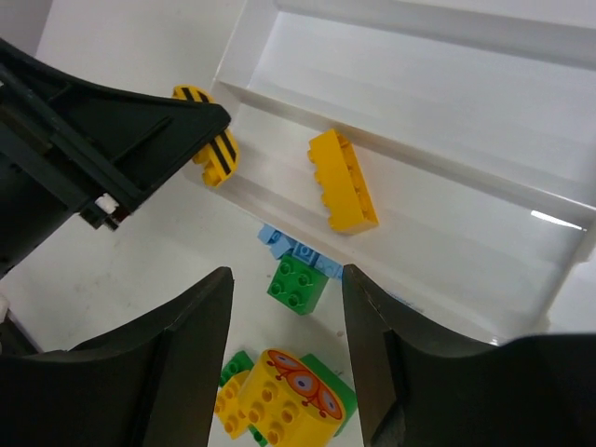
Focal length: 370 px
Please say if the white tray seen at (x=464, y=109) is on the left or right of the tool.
Right!
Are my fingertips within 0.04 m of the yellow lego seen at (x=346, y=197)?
no
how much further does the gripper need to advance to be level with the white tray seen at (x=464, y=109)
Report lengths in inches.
4.6 in forward.
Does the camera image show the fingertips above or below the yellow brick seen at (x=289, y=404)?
In the camera image, the fingertips are above the yellow brick seen at (x=289, y=404).
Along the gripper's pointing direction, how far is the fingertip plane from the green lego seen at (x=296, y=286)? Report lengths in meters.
Roughly 0.049 m.
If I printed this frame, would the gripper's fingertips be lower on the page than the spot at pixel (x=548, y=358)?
No.
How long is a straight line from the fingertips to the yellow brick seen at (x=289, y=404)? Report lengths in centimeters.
Around 9.9 cm to the yellow brick seen at (x=289, y=404).
